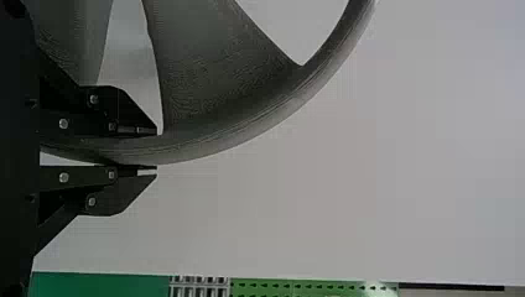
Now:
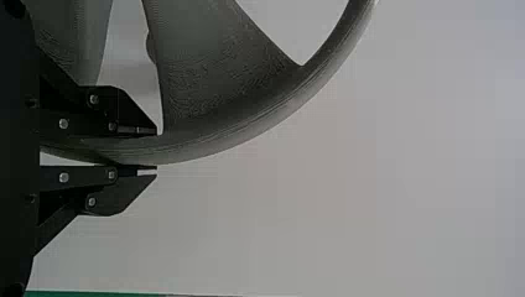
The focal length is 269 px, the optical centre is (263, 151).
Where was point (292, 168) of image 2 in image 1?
[292, 151]
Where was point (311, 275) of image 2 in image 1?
[311, 255]
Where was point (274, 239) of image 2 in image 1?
[275, 220]
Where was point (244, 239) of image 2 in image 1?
[245, 220]
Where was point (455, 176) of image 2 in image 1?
[454, 157]
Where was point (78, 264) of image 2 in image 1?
[84, 245]
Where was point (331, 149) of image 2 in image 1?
[330, 131]
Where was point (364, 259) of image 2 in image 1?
[364, 239]
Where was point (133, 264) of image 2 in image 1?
[137, 245]
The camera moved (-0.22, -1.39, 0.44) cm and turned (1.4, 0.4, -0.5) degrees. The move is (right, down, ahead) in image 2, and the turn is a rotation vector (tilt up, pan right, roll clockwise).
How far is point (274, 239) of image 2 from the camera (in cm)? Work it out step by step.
Same point in image 1: (275, 220)
Lens distortion: small
Corrected for the turn = (275, 220) rotated by (-1.4, -0.4, 0.5) degrees = (273, 227)
Shift in y = 227 - 239 = -12 px
Pixels from centre = 227 - 151 = 76 px
Depth = (focal length × move down - pixels from centre × move ahead) / shift = (269 × (-1.39) - 76 × 0.44) / (-12) = (-373.91 - 33.44) / (-12) = -407.35 / (-12) = 33.9 cm
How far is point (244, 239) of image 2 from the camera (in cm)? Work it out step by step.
Same point in image 1: (245, 220)
Lens distortion: small
Corrected for the turn = (245, 220) rotated by (-1.4, -0.4, 0.5) degrees = (242, 227)
Shift in y = 227 - 239 = -12 px
Pixels from centre = 227 - 151 = 76 px
Depth = (focal length × move down - pixels from centre × move ahead) / shift = (269 × (-1.39) - 76 × 0.44) / (-12) = (-373.91 - 33.44) / (-12) = -407.35 / (-12) = 33.9 cm
